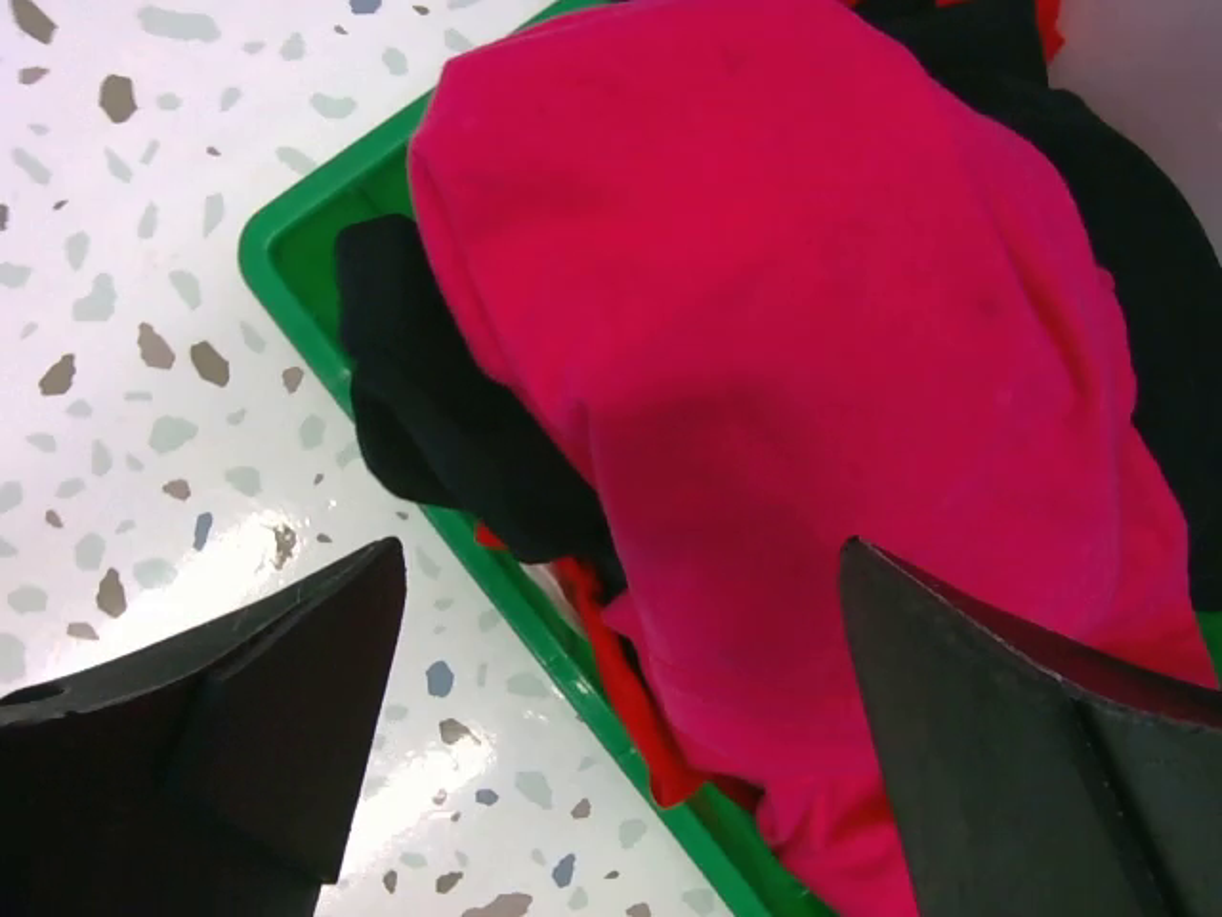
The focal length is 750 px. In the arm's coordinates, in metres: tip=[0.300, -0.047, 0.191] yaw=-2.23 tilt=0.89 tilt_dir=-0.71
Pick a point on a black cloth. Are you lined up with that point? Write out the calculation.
Black cloth: at (430, 402)
Where the gripper would land if lowered vertically: (608, 537)
Gap right in the picture ≈ -0.045 m
Gap up in the picture ≈ 0.036 m
Picture right, in the arm's axes = (cos(yaw), sin(yaw)) = (cos(-2.23), sin(-2.23)) = (-0.612, -0.790)
Picture up, in the arm's axes = (-sin(yaw), cos(yaw)) = (0.790, -0.612)
Move = gap right × picture right + gap up × picture up = -0.045 × (-0.612, -0.790) + 0.036 × (0.790, -0.612) = (0.056, 0.014) m
Target = tip + move = (0.300, -0.047) + (0.056, 0.014) = (0.356, -0.033) m
Distance to move = √(0.056² + 0.014²) = 0.058 m
Lined up (within 0.02 m)? 0.058 ≥ 0.02, so no
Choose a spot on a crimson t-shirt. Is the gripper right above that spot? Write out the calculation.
Crimson t-shirt: at (821, 383)
Where the gripper would land if lowered vertically: (608, 537)
Gap right in the picture ≈ 0.048 m
Gap up in the picture ≈ 0.038 m
Picture right, in the arm's axes = (cos(yaw), sin(yaw)) = (cos(-2.23), sin(-2.23)) = (-0.612, -0.790)
Picture up, in the arm's axes = (-sin(yaw), cos(yaw)) = (0.790, -0.612)
Move = gap right × picture right + gap up × picture up = 0.048 × (-0.612, -0.790) + 0.038 × (0.790, -0.612) = (0.001, -0.061) m
Target = tip + move = (0.300, -0.047) + (0.001, -0.061) = (0.301, -0.108) m
Distance to move = √(0.001² + (-0.061)²) = 0.061 m
Lined up (within 0.02 m)? 0.061 ≥ 0.02, so no
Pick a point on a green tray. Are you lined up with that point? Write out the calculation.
Green tray: at (306, 230)
Where the gripper would land if lowered vertically: (608, 537)
Gap right in the picture ≈ -0.101 m
Gap up in the picture ≈ 0.101 m
Picture right, in the arm's axes = (cos(yaw), sin(yaw)) = (cos(-2.23), sin(-2.23)) = (-0.612, -0.790)
Picture up, in the arm's axes = (-sin(yaw), cos(yaw)) = (0.790, -0.612)
Move = gap right × picture right + gap up × picture up = -0.101 × (-0.612, -0.790) + 0.101 × (0.790, -0.612) = (0.142, 0.018) m
Target = tip + move = (0.300, -0.047) + (0.142, 0.018) = (0.442, -0.029) m
Distance to move = √(0.142² + 0.018²) = 0.143 m
Lined up (within 0.02 m)? 0.143 ≥ 0.02, so no
